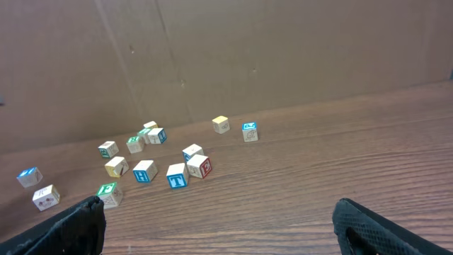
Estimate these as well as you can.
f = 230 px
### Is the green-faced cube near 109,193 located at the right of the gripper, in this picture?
No.

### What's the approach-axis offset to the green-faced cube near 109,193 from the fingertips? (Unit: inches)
9.0

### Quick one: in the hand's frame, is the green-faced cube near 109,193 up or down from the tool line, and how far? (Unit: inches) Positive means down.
7.5

